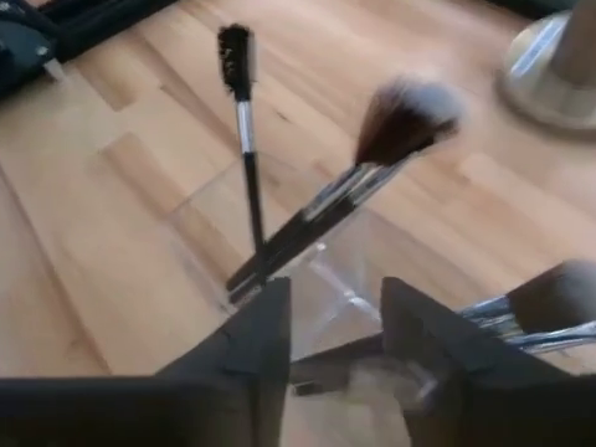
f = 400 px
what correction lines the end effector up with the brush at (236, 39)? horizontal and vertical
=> left: 3.5 centimeters, then up: 6.9 centimeters
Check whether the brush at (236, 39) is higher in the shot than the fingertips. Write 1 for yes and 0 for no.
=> 1
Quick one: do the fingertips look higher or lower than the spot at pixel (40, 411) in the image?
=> higher
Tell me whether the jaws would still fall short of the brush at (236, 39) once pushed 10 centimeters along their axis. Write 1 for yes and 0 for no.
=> 0
